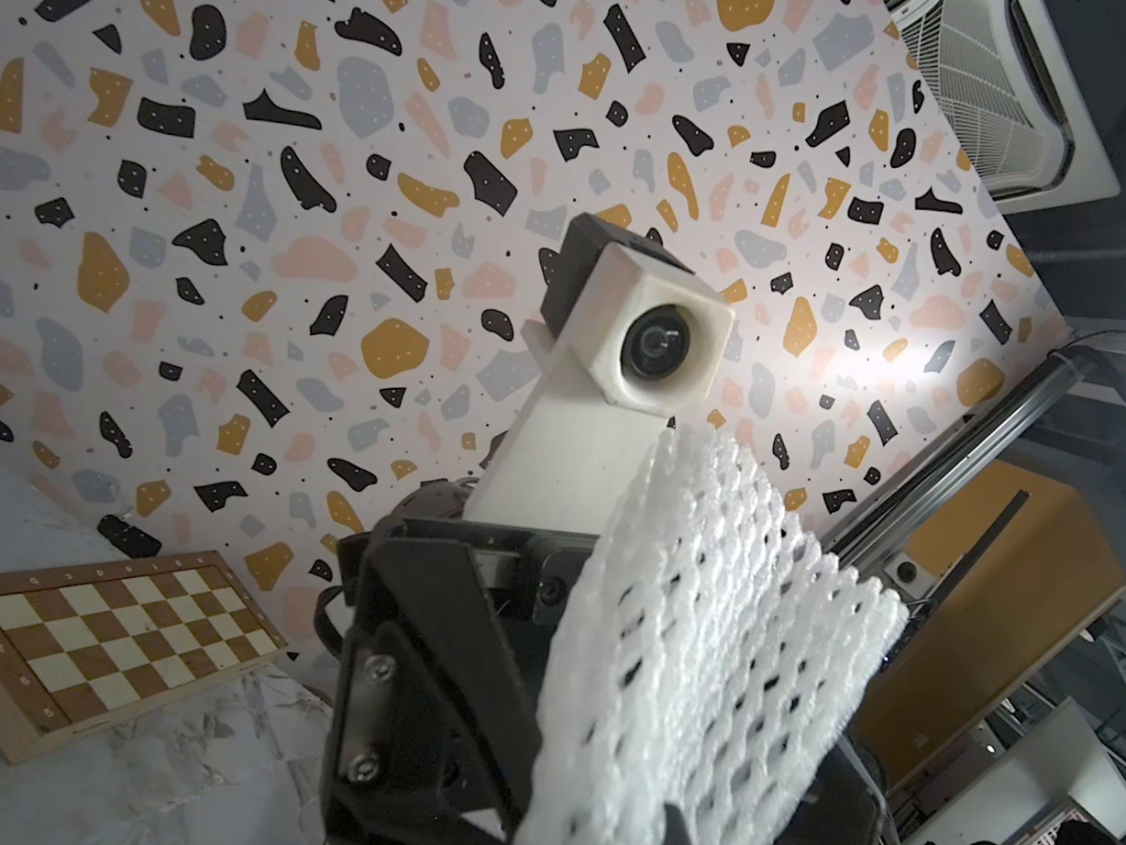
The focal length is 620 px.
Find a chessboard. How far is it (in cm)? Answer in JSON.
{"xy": [101, 639], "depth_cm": 45.8}
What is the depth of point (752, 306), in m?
0.713
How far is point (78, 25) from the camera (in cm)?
50.9
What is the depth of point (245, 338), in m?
0.599
